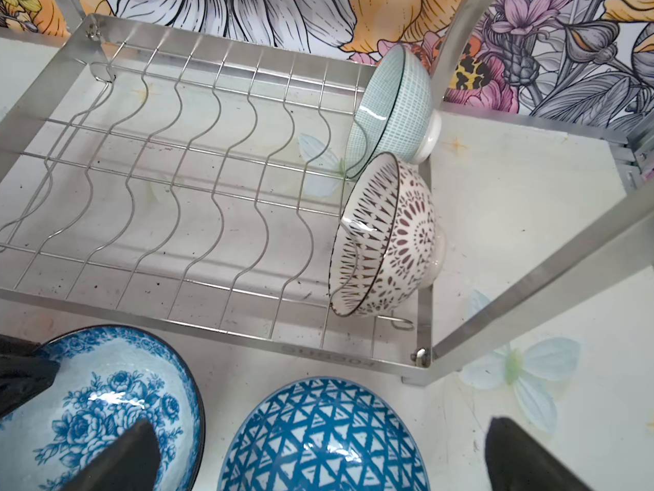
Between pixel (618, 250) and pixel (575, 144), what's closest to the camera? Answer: Pixel (618, 250).
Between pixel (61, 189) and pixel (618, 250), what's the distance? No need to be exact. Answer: Roughly 425 mm in a straight line.
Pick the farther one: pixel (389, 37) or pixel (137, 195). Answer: Probably pixel (389, 37).
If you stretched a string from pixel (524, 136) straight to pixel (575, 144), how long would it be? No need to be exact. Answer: It comes to 67 mm.
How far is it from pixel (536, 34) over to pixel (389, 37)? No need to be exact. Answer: Somewhere around 166 mm.
